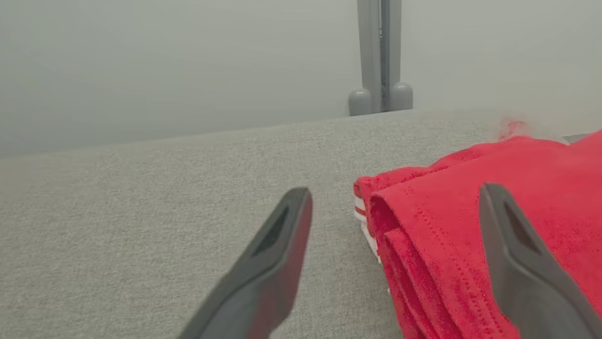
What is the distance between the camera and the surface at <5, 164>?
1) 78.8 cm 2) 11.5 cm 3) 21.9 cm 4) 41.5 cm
4
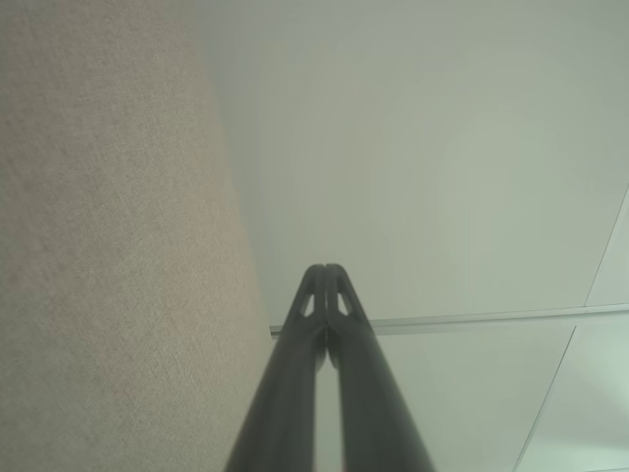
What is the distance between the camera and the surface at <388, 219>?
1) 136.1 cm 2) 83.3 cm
2
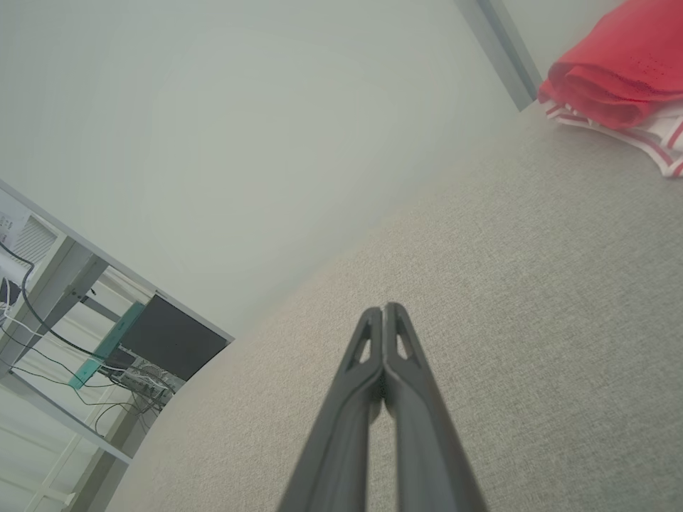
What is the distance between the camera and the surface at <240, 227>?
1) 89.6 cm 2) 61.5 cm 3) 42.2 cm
1
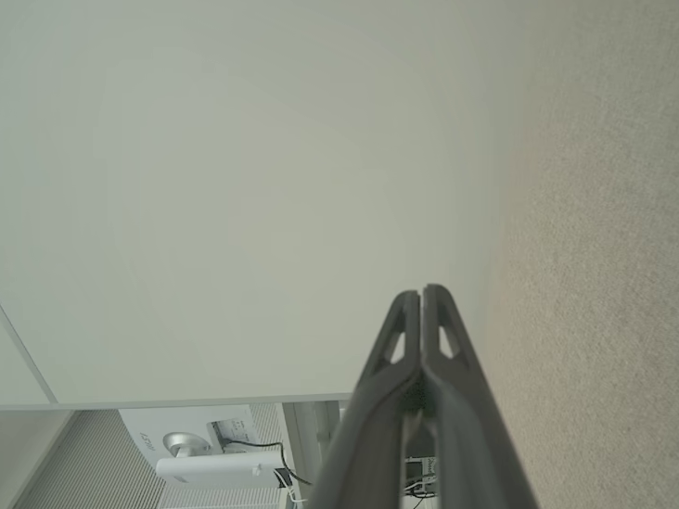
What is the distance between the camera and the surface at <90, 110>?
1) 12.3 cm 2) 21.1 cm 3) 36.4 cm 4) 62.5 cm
4
